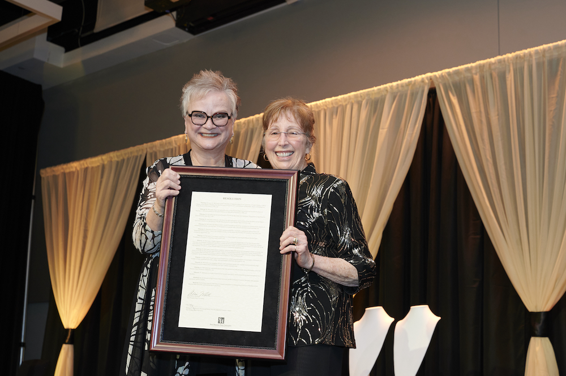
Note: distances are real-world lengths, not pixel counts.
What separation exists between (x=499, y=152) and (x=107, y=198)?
13.4 feet

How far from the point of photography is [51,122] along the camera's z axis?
7238mm

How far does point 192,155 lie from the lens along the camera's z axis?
1.97 metres

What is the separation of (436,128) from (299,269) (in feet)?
8.11

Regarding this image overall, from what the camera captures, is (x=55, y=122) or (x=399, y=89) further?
(x=55, y=122)

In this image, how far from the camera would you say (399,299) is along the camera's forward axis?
3.77m

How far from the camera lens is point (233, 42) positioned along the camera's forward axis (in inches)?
219

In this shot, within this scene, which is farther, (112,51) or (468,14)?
(112,51)

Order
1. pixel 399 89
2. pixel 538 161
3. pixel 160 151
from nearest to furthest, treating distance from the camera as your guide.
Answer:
pixel 538 161, pixel 399 89, pixel 160 151

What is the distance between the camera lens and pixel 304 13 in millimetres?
5051

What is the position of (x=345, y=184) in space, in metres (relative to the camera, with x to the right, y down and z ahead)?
(0.21, -0.01, 1.85)

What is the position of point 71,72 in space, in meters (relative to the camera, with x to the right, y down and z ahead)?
(-2.61, -1.43, 6.87)

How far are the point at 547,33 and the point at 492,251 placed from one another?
4.81ft

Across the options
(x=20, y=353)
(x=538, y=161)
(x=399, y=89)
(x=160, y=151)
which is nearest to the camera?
(x=538, y=161)

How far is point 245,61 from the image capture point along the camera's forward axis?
5.42m

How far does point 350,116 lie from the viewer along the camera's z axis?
4.19 m

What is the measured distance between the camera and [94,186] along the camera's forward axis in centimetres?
614

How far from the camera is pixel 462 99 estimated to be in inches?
145

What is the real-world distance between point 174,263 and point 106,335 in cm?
469

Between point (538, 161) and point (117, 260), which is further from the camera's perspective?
point (117, 260)

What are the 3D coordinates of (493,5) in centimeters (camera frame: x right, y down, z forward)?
(147, -128, 389)

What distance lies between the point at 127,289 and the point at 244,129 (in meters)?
2.16

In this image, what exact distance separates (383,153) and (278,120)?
6.63ft
